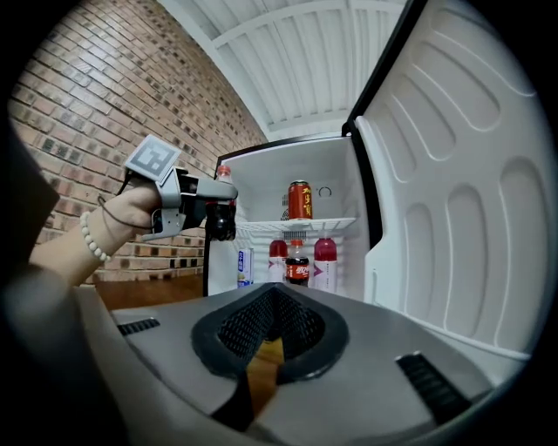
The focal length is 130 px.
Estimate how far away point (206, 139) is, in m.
0.749
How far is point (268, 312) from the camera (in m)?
0.094
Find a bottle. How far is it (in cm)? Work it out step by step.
Position in the image: (297, 262)
Opposite edges: (286, 263), (309, 263)
Apparent size = 309 - 286 = 23 px
True size ≈ 5.5 cm
Depth = focal length * true size / apparent size = 130 * 5.5 / 23 = 31.1 cm
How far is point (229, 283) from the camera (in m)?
0.376
